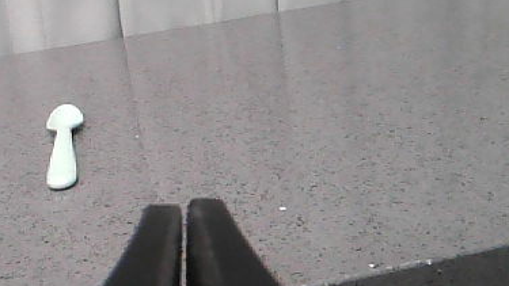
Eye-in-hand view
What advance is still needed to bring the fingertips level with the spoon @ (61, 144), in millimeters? That'd be 389 mm.
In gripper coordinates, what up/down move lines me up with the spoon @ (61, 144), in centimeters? Shift 17.9 cm down.
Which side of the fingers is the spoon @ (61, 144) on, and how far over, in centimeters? Estimate: 9.0 cm left.
